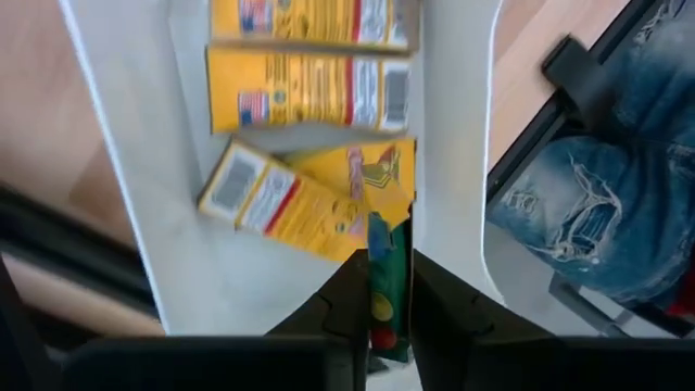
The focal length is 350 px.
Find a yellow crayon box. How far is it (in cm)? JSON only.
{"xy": [276, 88], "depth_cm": 15.7}
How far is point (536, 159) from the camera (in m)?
0.226
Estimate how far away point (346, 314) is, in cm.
6.5
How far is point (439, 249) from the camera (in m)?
0.206
